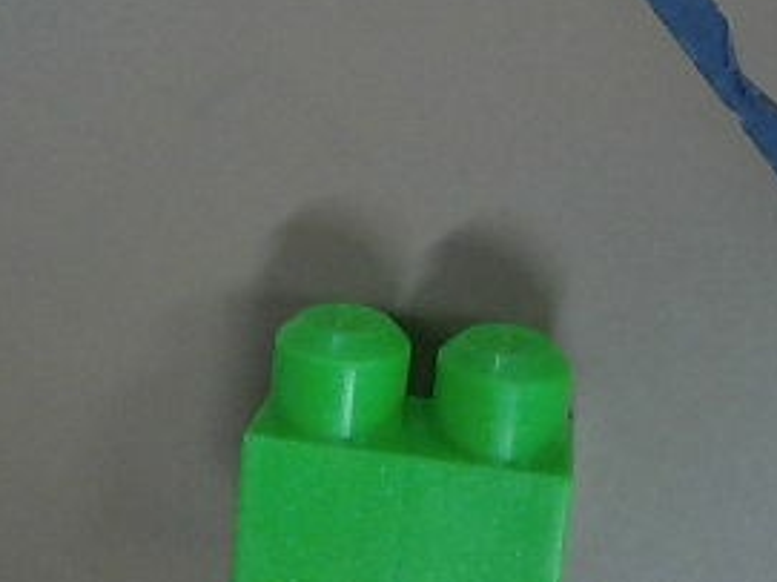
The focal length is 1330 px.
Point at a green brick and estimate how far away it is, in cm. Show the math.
Pixel: (402, 517)
Opposite edges: (245, 459), (569, 498)
Apparent size = sqrt((569 - 245)**2 + (498 - 459)**2) = 326 px
Actual size ~ 6.1 cm
Distance = focal length * actual size / apparent size = 1330 * 6.1 / 326 = 24.9 cm
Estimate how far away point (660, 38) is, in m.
0.260
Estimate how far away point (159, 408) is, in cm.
28.4
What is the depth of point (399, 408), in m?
0.256
